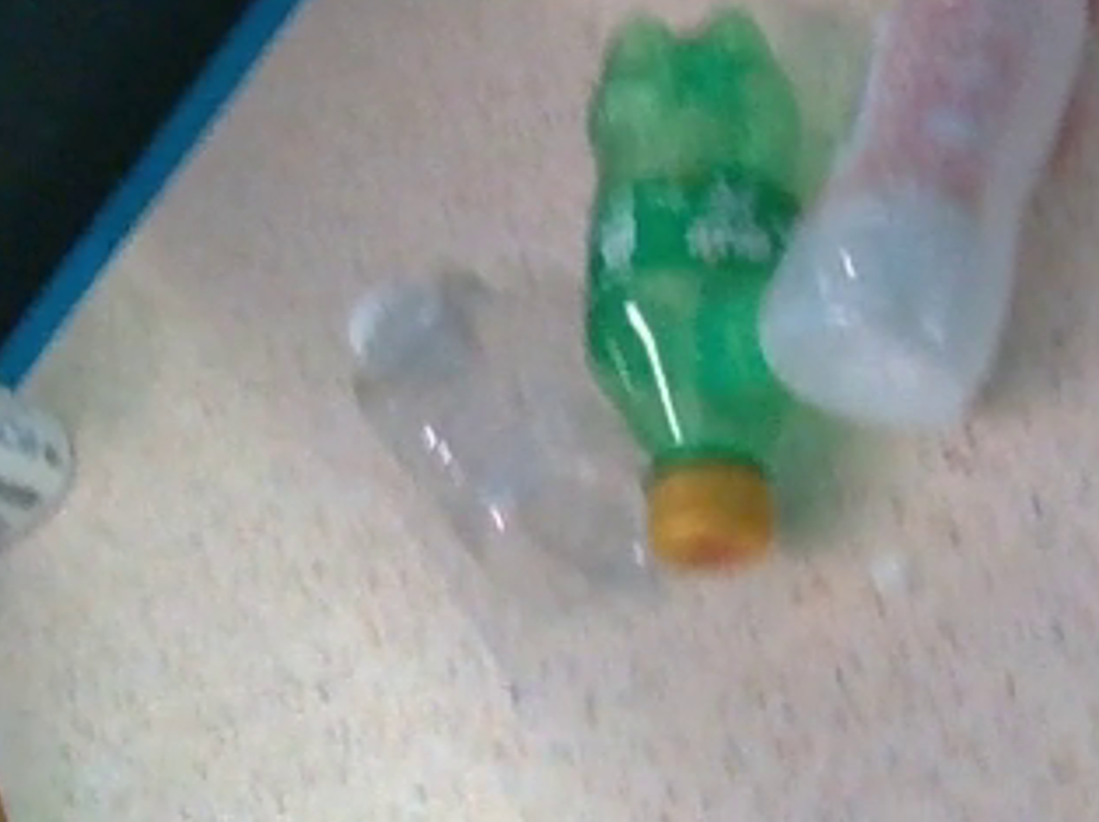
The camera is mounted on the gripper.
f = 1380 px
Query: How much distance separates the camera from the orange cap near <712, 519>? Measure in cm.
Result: Approx. 31.9 centimeters.
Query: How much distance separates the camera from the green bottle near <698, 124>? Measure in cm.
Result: Approx. 36.9 centimeters.
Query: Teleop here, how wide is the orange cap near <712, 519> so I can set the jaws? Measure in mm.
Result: Approx. 29 millimeters.
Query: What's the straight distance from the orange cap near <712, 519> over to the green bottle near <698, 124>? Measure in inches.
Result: Approx. 4.3 inches.
